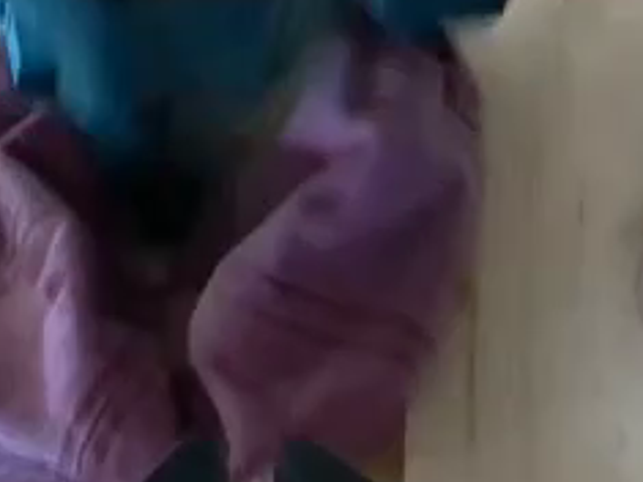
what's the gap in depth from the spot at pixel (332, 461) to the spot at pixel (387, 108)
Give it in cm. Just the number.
13.0
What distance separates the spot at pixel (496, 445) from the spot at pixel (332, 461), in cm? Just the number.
14.9
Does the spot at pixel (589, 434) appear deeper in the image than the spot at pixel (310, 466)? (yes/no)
Yes
